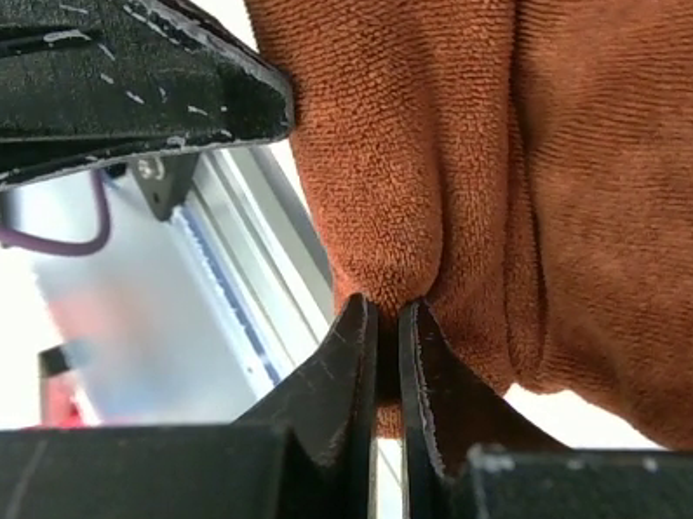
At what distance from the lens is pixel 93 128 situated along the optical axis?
12.6cm

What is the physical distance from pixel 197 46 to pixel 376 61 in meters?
0.031

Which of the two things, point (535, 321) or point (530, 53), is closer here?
point (530, 53)

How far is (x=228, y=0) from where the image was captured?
0.235 m

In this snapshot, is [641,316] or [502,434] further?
[641,316]

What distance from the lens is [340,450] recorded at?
0.229 ft

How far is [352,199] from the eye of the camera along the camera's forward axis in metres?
0.134

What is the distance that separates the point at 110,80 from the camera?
12.0 centimetres

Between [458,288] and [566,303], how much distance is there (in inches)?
0.93

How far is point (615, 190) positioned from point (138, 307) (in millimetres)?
391

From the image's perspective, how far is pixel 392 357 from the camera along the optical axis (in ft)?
0.452

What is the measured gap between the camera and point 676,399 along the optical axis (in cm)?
12.5

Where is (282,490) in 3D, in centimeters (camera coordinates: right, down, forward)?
(-0.3, 1.2, 3.7)

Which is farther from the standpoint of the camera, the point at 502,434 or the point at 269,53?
the point at 269,53

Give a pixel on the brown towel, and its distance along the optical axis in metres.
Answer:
[662,114], 0.113 metres

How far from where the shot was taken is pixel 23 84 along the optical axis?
119mm

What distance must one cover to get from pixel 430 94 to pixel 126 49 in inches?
2.17

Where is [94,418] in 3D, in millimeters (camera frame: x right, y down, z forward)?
(-255, 161, 722)
